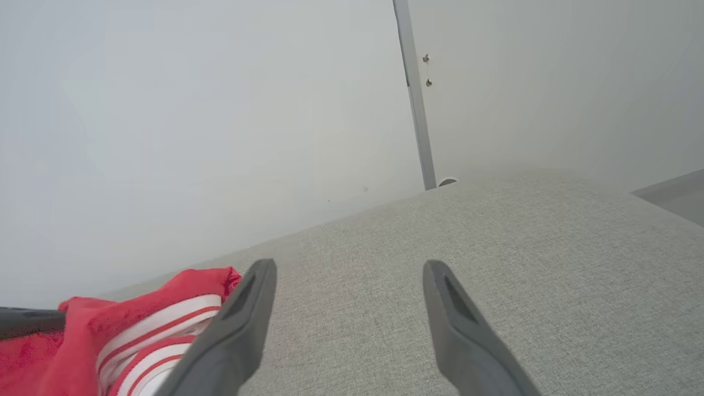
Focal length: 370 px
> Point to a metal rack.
This image doesn't seem to have a metal rack in it.
